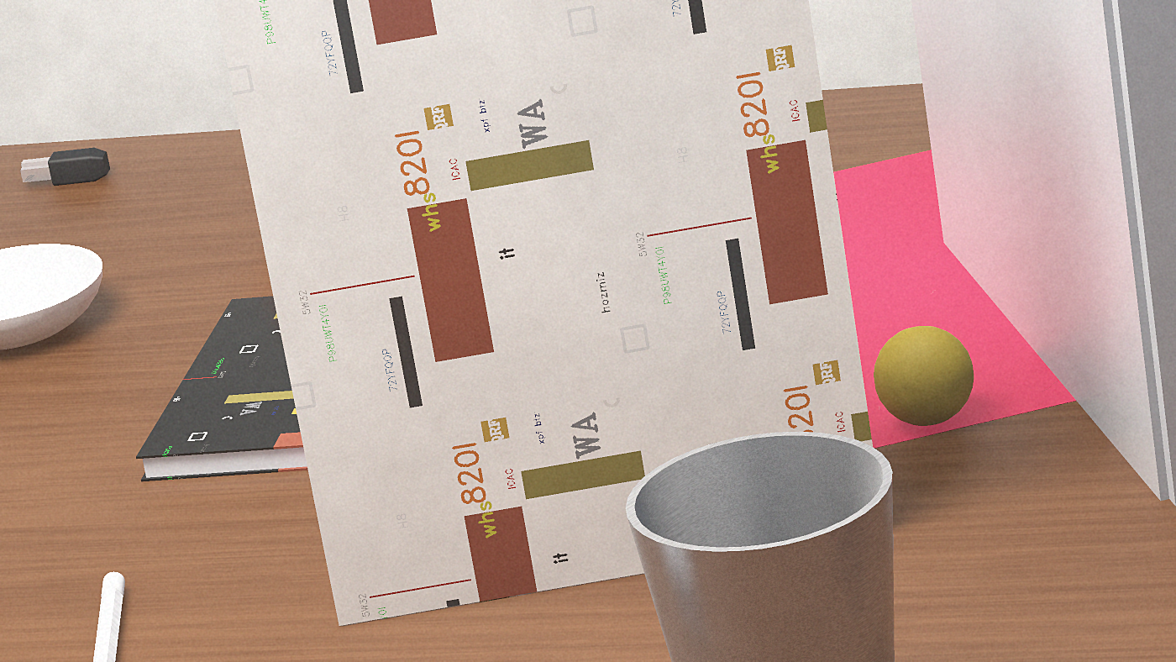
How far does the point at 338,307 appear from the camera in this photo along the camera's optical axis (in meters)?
1.608

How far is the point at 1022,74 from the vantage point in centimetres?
170.9

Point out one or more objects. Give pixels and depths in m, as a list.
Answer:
- ball (923, 375): 1.718 m

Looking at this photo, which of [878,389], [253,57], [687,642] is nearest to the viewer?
[687,642]

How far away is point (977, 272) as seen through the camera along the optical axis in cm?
186.4

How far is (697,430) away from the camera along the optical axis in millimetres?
1637

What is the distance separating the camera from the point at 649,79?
5.194 feet

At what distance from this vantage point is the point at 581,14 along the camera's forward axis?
1572mm

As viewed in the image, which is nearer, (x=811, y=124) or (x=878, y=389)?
(x=811, y=124)

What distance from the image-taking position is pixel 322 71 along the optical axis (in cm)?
157.3

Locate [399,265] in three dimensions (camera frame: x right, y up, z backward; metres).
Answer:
(-0.069, 0.024, -1.603)

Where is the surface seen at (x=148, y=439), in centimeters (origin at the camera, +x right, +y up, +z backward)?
(-18.3, -4.5, -182.2)

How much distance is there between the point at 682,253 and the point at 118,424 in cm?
36.0

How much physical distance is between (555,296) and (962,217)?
31.0cm

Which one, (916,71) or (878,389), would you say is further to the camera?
(916,71)

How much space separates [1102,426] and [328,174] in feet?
1.093

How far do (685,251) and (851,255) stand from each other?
0.318m

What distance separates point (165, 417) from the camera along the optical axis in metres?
1.841
